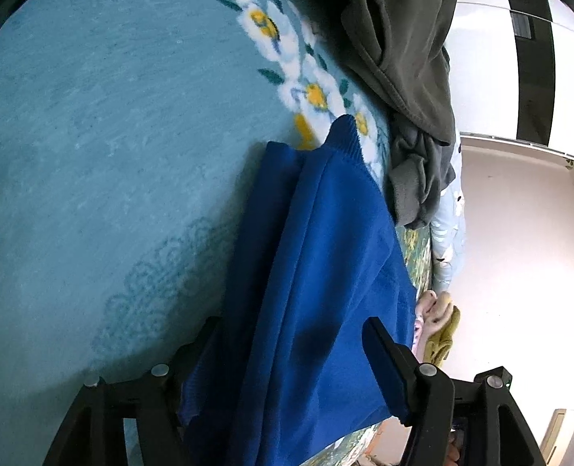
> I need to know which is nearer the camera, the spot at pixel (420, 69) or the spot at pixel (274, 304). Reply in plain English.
In this photo, of the spot at pixel (420, 69) and the spot at pixel (274, 304), the one closer to the camera is the spot at pixel (274, 304).
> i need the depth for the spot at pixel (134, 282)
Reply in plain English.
The spot at pixel (134, 282) lies at roughly 7.8 cm from the camera.
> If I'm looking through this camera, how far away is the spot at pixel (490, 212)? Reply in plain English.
The camera's distance to the spot at pixel (490, 212) comes out to 143.5 cm.
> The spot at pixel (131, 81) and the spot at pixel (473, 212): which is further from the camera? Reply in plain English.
From the camera's viewpoint, the farther of the spot at pixel (131, 81) and the spot at pixel (473, 212) is the spot at pixel (473, 212).
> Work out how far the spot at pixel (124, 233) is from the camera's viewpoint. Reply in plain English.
The estimated depth of the spot at pixel (124, 233) from the camera is 7.5 cm.
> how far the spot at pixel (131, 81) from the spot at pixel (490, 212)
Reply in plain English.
Between the spot at pixel (131, 81) and the spot at pixel (490, 212), the distance is 210.6 cm.
